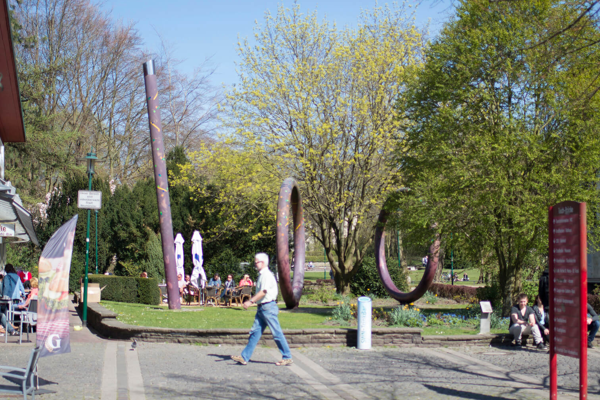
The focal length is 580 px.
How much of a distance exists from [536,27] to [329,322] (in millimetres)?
8425

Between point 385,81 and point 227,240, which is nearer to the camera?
point 385,81

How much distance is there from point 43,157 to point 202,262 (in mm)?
9353

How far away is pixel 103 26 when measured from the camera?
111 ft

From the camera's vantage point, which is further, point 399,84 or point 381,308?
point 399,84

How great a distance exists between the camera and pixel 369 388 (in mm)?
7127

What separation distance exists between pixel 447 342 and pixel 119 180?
3010cm

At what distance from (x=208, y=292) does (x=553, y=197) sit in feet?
39.4

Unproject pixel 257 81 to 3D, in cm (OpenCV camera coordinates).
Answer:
(-182, -503, 2440)

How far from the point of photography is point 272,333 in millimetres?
8456

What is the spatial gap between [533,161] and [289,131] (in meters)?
12.1

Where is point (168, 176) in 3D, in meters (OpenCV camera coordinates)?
(-6.58, -1.16, 28.92)

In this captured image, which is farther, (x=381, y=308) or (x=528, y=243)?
(x=381, y=308)

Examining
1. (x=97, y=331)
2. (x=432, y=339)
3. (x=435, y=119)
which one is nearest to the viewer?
(x=432, y=339)

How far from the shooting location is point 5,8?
37.9ft

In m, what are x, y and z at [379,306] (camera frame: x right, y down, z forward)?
(2.72, 3.64, 19.65)

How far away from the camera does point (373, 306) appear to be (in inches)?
788

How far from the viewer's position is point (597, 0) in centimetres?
577

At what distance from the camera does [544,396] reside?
6.74m

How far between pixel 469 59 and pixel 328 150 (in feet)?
31.4

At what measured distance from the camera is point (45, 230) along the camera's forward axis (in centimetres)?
2657

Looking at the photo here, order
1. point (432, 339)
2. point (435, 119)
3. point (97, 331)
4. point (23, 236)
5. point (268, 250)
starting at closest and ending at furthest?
point (432, 339) < point (97, 331) < point (435, 119) < point (23, 236) < point (268, 250)

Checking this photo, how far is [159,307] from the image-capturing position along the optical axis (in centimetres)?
1939
